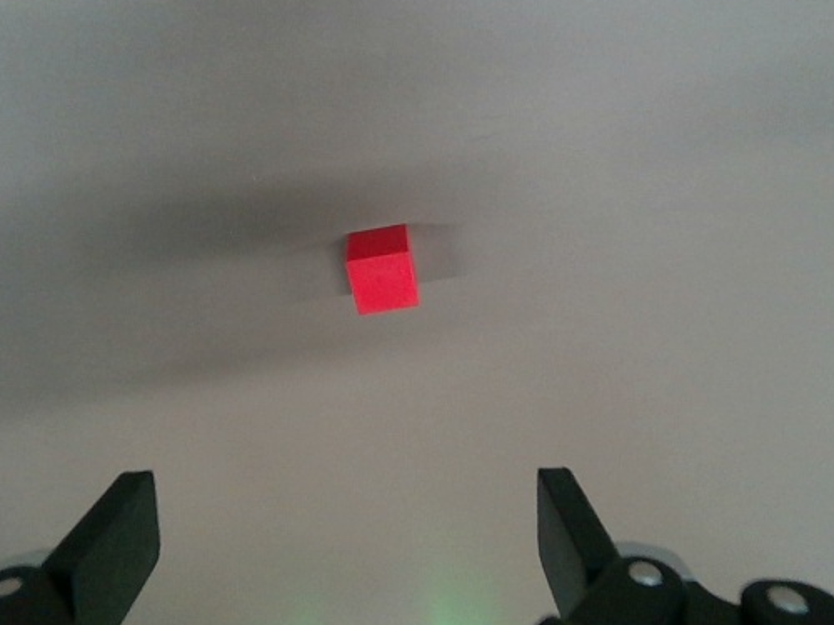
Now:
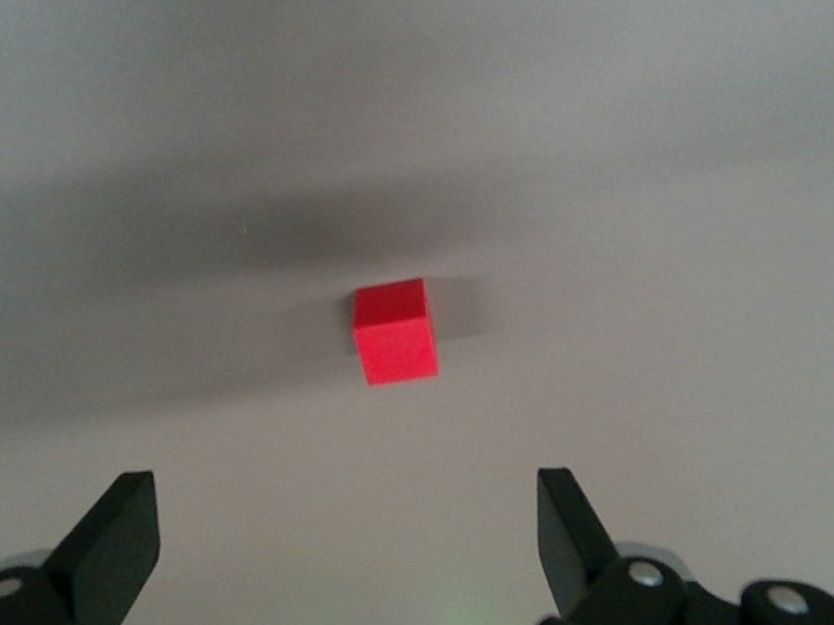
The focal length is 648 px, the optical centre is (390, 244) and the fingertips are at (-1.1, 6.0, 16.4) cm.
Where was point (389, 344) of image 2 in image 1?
[376, 275]
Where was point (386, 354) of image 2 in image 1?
[373, 284]
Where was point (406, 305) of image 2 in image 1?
[391, 243]
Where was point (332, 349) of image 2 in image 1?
[326, 288]
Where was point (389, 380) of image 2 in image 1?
[376, 310]
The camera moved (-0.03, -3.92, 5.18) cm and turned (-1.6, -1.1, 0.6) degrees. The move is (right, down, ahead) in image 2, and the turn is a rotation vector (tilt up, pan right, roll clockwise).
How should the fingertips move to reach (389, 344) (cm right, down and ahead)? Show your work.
Same point in image 1: (376, 275)
Lens distortion: small
Without the rotation = (376, 275) rotated by (1.6, 1.1, -0.6) degrees = (389, 257)
Parallax in y = 257 − 344 = -87 px
Pixels from centre = 257 − 244 = 13 px
Depth = (focal length × move down − pixels from centre × move ahead) / parallax = (648 × (-3.92) − 13 × 5.18) / (-87) = (-2540.16 − 67.34) / (-87) = -2607.5 / (-87) = 30.0 cm
Right of the camera = (x − centre x) × depth / focal length = (389 − 390) × 30.0 / 648 = 0.0 cm
Down from the camera = (y − centre y) × depth / focal length = (344 − 244) × 30.0 / 648 = 4.6 cm
Offset = (right, down, depth) − fingertips = (0.0, 4.6, 30.0) − (-1.1, 6.0, 16.4) = (1.1, -1.4, 13.6) cm
Between the fingers? no
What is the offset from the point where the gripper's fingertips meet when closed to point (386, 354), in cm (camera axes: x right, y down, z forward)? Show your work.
Same point in image 1: (373, 284)
Lens distortion: small
Without the rotation = (373, 284) rotated by (1.6, 1.1, -0.6) degrees = (386, 266)
Parallax in y = 266 − 354 = -88 px
Pixels from centre = 266 − 244 = 22 px
Depth = (focal length × move down − pixels from centre × move ahead) / parallax = (648 × (-3.92) − 22 × 5.18) / (-88) = (-2540.16 − 113.96) / (-88) = -2654.12 / (-88) = 30.2 cm
Right of the camera = (x − centre x) × depth / focal length = (386 − 390) × 30.2 / 648 = -0.2 cm
Down from the camera = (y − centre y) × depth / focal length = (354 − 244) × 30.2 / 648 = 5.1 cm
Offset = (right, down, depth) − fingertips = (-0.2, 5.1, 30.2) − (-1.1, 6.0, 16.4) = (0.9, -0.9, 13.8) cm
Between the fingers? no
